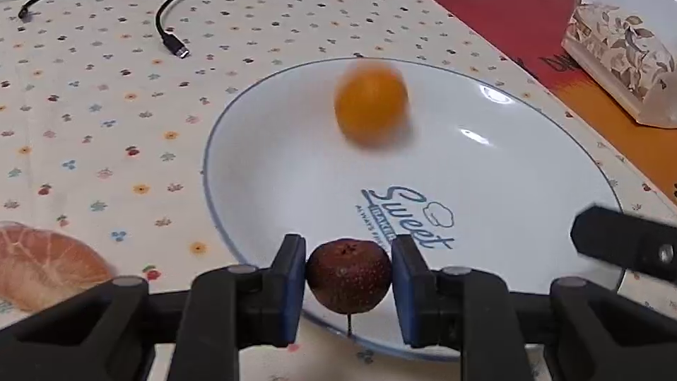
1. Give an estimate of the distance between the peeled tangerine at (x=29, y=267) and the white plate at (x=488, y=184).
approximately 23.6 cm
2. Which is closest to the camera between the orange at (x=370, y=101) and the peeled tangerine at (x=29, y=267)?
the peeled tangerine
3. Judging by the image, how wide do you think the orange at (x=370, y=101) is?
approximately 4.1 cm
4. Estimate how far from the lens the white plate at (x=488, y=184) is.
approximately 28.8 cm
